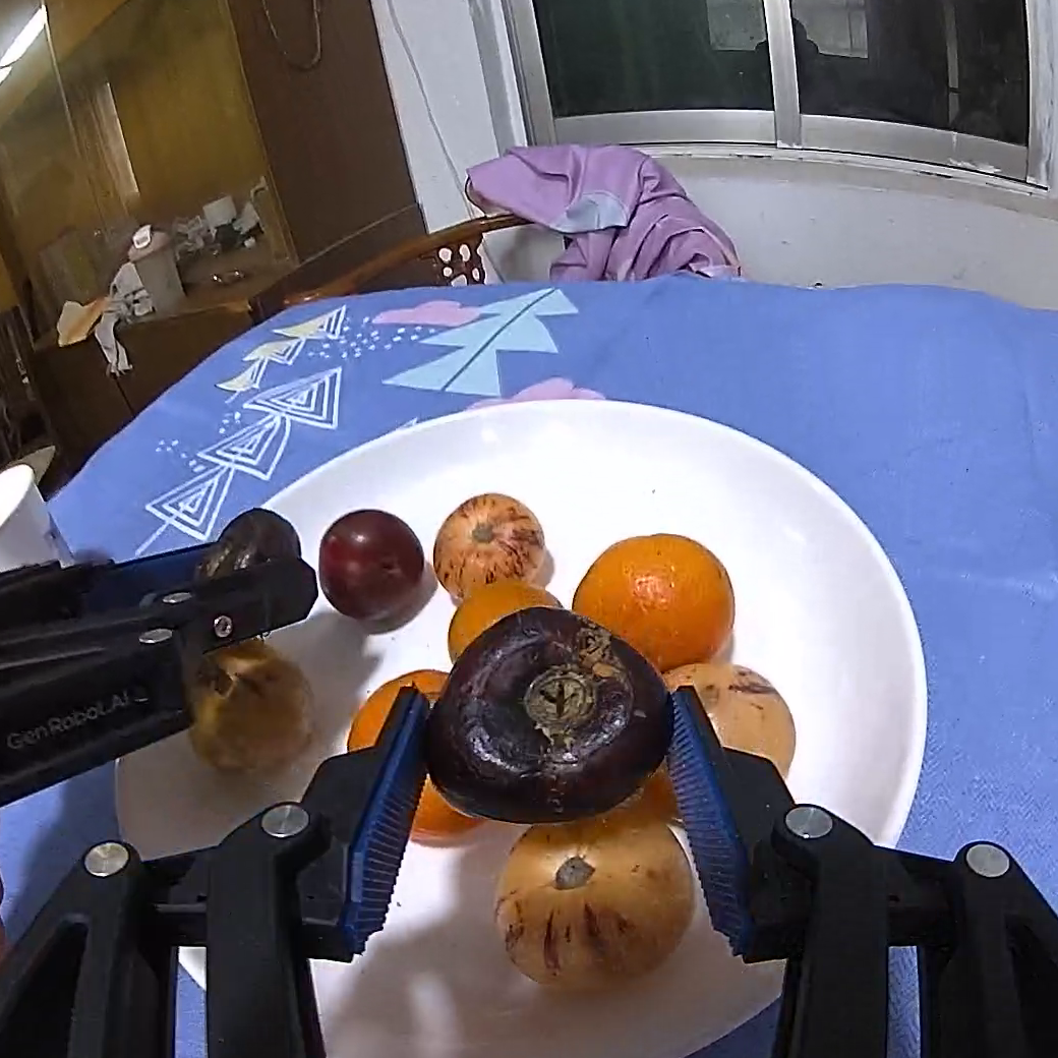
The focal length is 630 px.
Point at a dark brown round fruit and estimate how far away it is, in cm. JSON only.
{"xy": [548, 720], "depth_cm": 11.0}
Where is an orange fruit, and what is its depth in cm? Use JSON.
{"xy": [661, 591], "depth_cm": 16.4}
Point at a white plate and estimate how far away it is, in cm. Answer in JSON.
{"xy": [435, 1014], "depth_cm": 11.8}
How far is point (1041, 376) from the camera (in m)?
0.285
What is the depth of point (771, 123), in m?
0.998
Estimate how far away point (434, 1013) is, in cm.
11.8
